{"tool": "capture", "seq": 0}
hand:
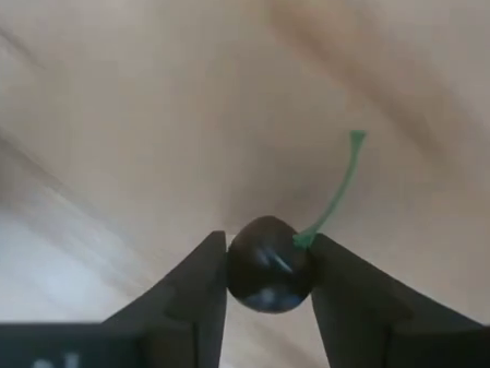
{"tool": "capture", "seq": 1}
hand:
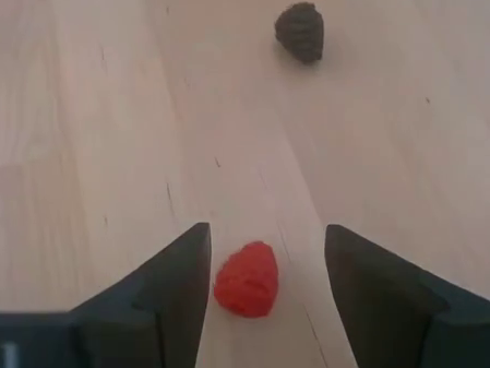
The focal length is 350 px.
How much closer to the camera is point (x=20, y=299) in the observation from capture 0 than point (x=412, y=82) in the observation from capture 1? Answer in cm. 4.7cm.
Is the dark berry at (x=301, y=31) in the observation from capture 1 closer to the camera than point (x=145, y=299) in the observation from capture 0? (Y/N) N.
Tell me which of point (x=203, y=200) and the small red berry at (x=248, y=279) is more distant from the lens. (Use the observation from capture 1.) Point (x=203, y=200).
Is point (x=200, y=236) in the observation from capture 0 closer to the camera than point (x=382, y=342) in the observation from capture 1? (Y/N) N.
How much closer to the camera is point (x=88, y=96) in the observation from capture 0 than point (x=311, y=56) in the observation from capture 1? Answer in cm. 7.3cm.
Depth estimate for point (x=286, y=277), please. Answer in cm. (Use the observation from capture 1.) About 13.9cm.
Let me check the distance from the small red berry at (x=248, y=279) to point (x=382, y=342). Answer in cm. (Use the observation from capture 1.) About 5.8cm.
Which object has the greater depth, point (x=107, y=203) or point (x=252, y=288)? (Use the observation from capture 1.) Point (x=107, y=203).
